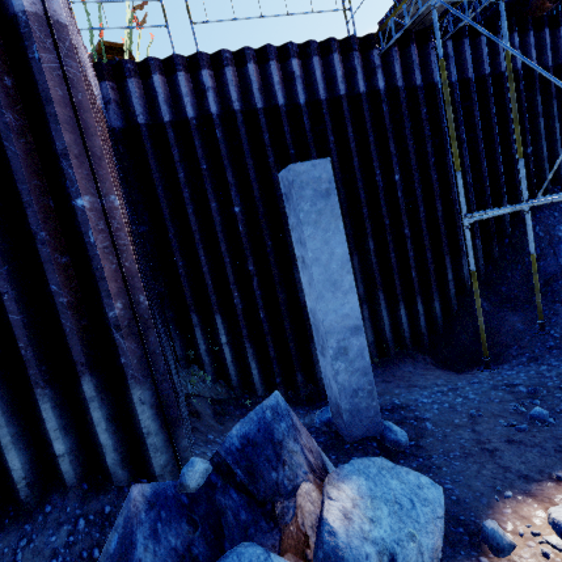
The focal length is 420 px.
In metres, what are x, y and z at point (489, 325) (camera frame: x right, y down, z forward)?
(5.14, 1.12, 10.15)

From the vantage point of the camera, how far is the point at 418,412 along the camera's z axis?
7233 millimetres

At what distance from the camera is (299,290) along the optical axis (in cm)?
979

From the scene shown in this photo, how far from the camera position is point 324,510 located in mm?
3467

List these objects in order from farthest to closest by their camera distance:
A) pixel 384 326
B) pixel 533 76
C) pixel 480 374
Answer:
pixel 533 76 > pixel 384 326 > pixel 480 374

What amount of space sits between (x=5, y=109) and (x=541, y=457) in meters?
7.57

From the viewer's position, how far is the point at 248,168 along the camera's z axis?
9451 mm

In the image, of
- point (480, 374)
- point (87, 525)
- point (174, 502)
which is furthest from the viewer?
point (480, 374)

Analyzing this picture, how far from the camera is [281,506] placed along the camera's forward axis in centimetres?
370

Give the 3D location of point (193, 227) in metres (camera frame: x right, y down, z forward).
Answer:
(-1.87, -1.11, 9.17)

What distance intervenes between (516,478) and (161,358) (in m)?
4.72

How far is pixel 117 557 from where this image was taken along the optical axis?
3.30 meters

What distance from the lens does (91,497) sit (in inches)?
194

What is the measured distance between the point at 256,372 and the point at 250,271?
2.33 meters

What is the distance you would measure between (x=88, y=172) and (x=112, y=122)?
429cm

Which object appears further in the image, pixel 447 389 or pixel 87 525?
pixel 447 389

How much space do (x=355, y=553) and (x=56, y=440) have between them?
3.71m

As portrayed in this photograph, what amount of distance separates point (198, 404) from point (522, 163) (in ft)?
26.9

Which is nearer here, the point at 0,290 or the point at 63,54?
the point at 0,290

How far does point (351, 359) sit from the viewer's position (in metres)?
6.19

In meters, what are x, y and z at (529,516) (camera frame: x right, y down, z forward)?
(2.67, 2.53, 4.23)

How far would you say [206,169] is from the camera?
30.3 ft

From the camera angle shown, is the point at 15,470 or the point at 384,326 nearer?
the point at 15,470
